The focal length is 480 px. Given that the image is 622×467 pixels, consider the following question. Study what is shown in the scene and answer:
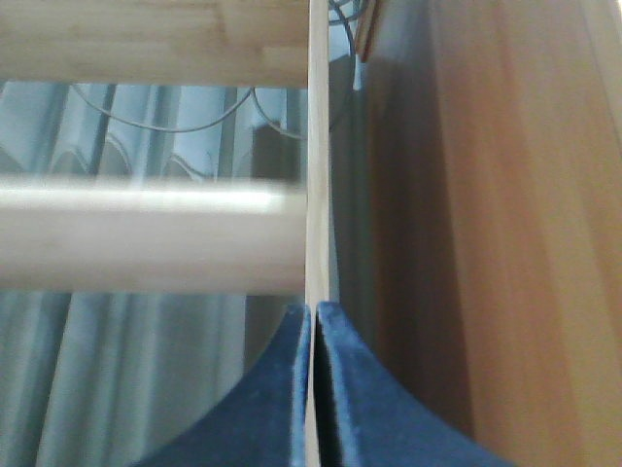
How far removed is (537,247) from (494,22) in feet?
0.666

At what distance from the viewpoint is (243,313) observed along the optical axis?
0.756 m

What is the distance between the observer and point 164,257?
533 millimetres

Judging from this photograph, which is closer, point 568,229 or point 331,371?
point 331,371

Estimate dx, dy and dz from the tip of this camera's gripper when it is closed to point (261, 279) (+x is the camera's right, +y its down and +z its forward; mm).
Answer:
(-64, 51, 513)

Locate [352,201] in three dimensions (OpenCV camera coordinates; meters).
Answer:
(0.075, -0.029, 0.861)

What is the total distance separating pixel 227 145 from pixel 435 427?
2.895ft

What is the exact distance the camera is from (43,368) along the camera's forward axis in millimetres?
723

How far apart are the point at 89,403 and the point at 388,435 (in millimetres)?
758

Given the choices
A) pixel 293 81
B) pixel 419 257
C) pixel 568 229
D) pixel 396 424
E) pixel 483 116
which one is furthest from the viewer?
pixel 293 81

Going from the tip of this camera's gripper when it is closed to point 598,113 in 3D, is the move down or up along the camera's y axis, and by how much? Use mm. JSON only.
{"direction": "up", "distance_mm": 91}

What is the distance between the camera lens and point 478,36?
1.451ft

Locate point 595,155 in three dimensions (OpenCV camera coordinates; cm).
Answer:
(16.7, -3.7, 28.5)

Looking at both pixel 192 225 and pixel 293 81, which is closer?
pixel 192 225

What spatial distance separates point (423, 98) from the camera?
0.591 metres

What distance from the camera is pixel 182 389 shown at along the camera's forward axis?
72.3 cm

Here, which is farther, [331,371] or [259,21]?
[259,21]

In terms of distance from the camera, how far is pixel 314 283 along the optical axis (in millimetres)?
349

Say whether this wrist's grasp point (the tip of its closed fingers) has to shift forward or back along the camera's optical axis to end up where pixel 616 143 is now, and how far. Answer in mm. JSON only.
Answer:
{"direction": "forward", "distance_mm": 147}

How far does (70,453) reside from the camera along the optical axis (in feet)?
2.184

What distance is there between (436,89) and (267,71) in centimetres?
34.1

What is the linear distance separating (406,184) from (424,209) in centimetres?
8.1

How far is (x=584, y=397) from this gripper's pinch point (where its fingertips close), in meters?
0.244

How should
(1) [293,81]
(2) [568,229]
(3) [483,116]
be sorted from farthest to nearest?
(1) [293,81] → (3) [483,116] → (2) [568,229]

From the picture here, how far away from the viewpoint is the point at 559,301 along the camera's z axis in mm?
314

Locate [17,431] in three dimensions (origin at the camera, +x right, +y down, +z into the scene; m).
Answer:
(-0.409, 0.297, 0.673)

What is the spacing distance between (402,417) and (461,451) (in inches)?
0.43
